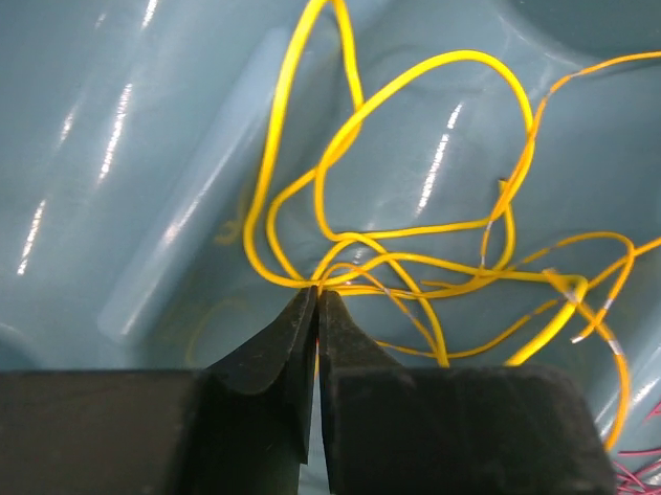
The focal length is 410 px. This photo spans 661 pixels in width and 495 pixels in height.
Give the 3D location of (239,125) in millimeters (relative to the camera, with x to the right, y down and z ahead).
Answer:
(-23, -31, 103)

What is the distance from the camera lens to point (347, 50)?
4.18 inches

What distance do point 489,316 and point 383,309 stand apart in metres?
0.042

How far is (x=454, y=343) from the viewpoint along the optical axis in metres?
0.168

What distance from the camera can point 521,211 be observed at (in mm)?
157

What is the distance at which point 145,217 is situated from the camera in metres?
0.171

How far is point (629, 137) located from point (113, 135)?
7.61 inches

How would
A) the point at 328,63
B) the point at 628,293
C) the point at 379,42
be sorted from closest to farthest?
1. the point at 328,63
2. the point at 379,42
3. the point at 628,293

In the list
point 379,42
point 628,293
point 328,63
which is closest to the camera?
point 328,63

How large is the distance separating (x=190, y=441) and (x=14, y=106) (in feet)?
0.560

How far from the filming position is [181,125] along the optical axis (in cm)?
16.8

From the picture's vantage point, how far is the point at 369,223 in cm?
16.3

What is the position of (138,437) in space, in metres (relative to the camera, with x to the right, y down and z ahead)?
(-0.018, 0.018, 0.039)

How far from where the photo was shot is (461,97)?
0.151m

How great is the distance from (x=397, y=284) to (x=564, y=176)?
2.90 inches

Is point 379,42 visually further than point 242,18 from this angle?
No

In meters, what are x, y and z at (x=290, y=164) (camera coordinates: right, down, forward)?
(-0.012, -0.025, 0.124)

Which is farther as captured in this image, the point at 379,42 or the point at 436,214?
the point at 436,214

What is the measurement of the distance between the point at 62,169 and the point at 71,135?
0.014m

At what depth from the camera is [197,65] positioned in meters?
0.166

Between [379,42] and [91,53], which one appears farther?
[91,53]

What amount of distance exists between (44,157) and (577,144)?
0.205 m

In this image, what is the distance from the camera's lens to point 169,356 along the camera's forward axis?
0.436 feet
